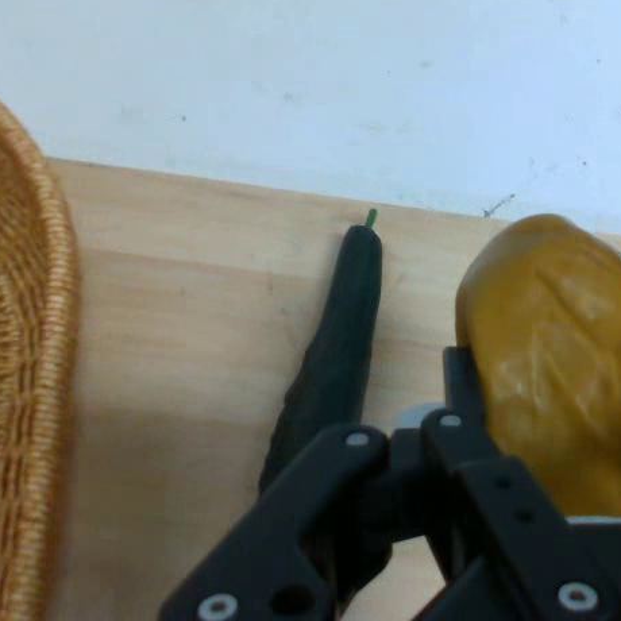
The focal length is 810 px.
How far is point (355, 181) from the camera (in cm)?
42.8
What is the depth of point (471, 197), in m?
0.429
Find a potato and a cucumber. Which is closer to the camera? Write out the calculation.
Potato: pixel (559, 351), depth ~ 17.6 cm
Cucumber: pixel (330, 365), depth ~ 34.1 cm
Comparison: 17.6 < 34.1
Closer: potato
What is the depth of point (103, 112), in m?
0.430
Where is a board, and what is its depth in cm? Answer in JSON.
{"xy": [168, 323], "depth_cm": 37.5}
